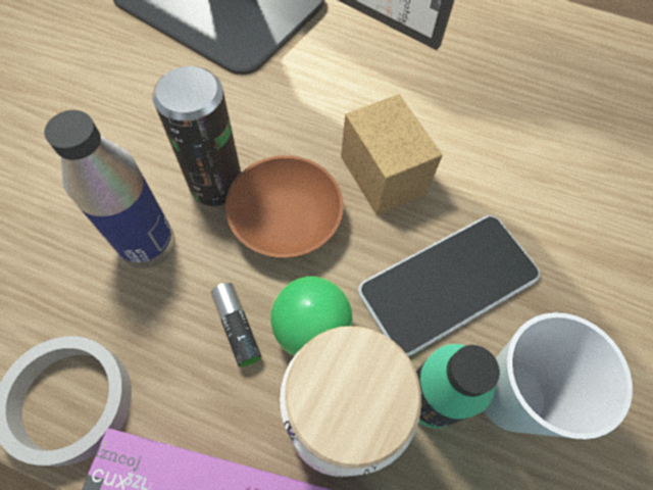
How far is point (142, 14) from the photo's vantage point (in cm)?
57.4

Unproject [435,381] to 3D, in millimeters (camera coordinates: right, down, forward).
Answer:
(72, 90, 324)

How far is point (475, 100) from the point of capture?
0.547m

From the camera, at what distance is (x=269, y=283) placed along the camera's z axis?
0.446 m

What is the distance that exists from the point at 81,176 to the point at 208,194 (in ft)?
0.452

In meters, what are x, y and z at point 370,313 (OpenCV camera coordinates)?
(0.039, 0.061, 0.432)

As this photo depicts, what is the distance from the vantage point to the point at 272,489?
33.7 centimetres

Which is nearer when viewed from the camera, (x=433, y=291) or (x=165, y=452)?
(x=165, y=452)

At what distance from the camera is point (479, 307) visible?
1.422ft

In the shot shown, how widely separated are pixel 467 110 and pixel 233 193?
27.6 centimetres

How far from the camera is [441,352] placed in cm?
33.5

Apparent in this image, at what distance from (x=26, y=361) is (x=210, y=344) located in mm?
141

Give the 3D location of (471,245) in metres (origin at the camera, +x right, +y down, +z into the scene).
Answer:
(0.136, 0.000, 0.460)

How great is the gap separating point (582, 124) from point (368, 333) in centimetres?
39.8

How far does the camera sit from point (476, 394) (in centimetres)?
29.9

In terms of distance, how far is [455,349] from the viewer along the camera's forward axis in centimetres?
33.0

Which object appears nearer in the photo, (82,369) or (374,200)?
(82,369)

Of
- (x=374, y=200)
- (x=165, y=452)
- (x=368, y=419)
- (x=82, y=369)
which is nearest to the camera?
(x=368, y=419)

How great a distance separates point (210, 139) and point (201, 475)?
24.7 centimetres

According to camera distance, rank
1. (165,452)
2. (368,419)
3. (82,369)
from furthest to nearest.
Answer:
(82,369) → (165,452) → (368,419)

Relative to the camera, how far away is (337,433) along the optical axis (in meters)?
0.270

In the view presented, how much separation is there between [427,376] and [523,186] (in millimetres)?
261
